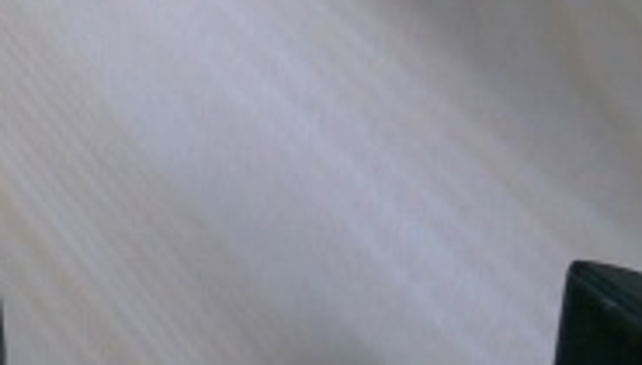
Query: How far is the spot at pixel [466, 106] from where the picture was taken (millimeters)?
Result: approximately 172 millimeters
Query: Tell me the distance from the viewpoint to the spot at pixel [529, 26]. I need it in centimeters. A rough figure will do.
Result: approximately 18 centimeters
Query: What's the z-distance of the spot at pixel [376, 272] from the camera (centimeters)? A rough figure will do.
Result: approximately 16 centimeters
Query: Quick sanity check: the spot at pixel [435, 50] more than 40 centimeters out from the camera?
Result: nope
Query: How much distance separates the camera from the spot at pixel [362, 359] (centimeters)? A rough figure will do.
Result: approximately 16 centimeters
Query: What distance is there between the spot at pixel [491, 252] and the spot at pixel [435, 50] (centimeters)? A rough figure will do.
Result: approximately 5 centimeters
